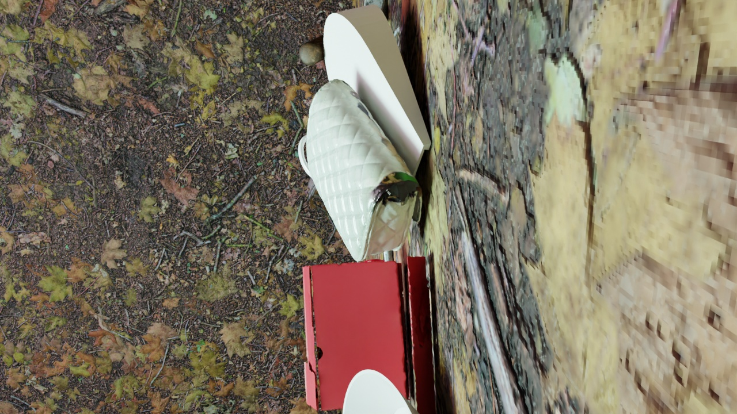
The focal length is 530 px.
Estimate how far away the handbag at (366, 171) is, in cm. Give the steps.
Edges: (316, 92), (400, 247)
Real size: about 20.8 cm
Size in the image = sqrt((400 - 316)^2 + (247 - 92)^2) = 176 px
Distance = focal length * real size / size in the image = 530 * 20.8 / 176 = 62.6 cm
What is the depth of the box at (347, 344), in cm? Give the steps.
Edges: (340, 264), (340, 409)
Real size: about 24.5 cm
Size in the image = 409 - 264 = 145 px
Distance = focal length * real size / size in the image = 530 * 24.5 / 145 = 89.6 cm
